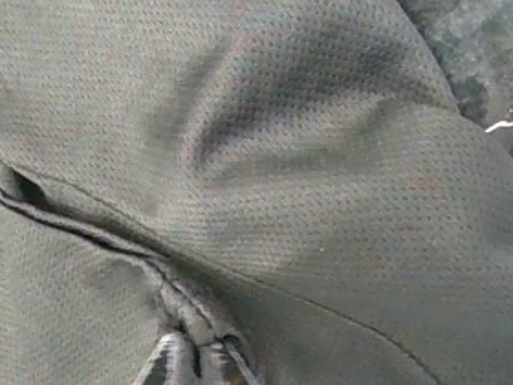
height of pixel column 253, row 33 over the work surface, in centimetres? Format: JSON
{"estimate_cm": 1.8}
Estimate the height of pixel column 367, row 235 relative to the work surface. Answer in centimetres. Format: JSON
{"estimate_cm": 1.9}
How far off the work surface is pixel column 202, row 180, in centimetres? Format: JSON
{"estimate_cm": 1.6}
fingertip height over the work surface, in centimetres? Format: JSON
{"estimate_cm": 1.8}
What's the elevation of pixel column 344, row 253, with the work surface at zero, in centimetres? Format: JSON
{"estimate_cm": 1.8}
